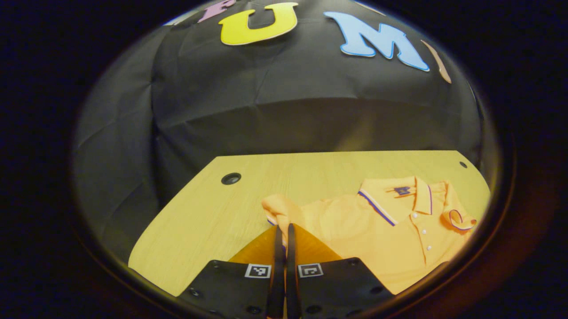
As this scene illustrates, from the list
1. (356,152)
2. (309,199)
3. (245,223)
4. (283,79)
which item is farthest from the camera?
(356,152)

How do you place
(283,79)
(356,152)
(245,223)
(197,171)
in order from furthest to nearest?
1. (197,171)
2. (356,152)
3. (283,79)
4. (245,223)

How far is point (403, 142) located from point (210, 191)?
0.632 meters

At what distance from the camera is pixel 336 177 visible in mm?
320

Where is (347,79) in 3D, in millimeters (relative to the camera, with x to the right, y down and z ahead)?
(186, -282, 317)

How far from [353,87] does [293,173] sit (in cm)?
33.9

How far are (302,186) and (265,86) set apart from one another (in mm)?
348

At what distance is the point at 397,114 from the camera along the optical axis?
1.082 ft

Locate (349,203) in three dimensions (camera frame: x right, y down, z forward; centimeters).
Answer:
(11.3, 7.9, 22.2)

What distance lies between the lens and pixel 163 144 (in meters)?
0.554

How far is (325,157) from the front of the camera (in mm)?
408

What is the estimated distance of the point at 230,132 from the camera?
1.548 ft

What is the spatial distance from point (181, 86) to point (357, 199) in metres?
0.742

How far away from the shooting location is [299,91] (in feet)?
1.203

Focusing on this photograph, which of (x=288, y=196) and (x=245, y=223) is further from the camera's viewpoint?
(x=288, y=196)

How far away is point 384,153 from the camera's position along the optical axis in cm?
38.3

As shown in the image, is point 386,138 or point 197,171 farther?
point 197,171

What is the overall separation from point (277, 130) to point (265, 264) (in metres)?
0.420

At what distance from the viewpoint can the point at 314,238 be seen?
10.4 cm

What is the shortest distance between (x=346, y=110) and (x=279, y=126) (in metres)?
0.219

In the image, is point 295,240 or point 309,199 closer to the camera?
point 295,240

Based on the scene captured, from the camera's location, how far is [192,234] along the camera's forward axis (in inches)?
7.56

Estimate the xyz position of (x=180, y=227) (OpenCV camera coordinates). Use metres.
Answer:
(-0.213, 0.150, 0.205)
